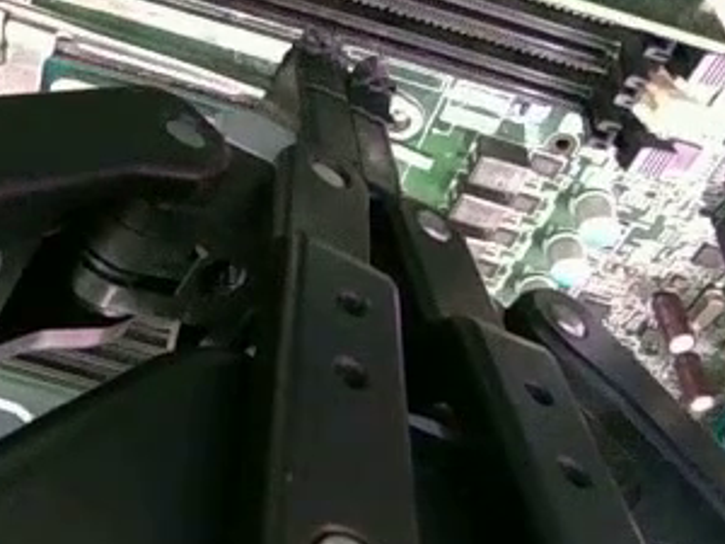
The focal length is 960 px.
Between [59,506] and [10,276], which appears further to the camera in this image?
[10,276]

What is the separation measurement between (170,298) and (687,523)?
0.193 feet

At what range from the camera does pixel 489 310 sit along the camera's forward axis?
11.5cm

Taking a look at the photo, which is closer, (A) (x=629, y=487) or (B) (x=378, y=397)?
(B) (x=378, y=397)

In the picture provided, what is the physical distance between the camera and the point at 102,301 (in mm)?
105

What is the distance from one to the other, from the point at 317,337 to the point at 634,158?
0.328 ft

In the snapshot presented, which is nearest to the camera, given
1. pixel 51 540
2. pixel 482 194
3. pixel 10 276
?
pixel 51 540

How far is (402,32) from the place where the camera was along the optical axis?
0.167 metres

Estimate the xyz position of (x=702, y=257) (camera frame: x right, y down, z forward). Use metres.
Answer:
(0.070, -0.004, 0.209)

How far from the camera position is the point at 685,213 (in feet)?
0.661

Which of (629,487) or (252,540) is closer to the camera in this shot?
(252,540)

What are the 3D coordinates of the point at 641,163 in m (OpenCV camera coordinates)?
(0.047, -0.019, 0.169)

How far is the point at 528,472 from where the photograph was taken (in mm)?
84

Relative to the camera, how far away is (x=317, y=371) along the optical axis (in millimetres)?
80

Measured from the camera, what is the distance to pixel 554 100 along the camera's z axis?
17.6cm

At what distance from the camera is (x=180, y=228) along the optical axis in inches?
4.18

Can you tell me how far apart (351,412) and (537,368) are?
0.092 ft

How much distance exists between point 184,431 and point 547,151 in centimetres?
13.0

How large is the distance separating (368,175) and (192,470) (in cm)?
6.3

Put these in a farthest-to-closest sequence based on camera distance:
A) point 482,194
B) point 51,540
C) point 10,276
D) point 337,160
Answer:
point 482,194
point 337,160
point 10,276
point 51,540

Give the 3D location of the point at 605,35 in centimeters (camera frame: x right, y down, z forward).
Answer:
(4.2, -4.1, 16.8)

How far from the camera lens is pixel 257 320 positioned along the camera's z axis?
0.090 metres
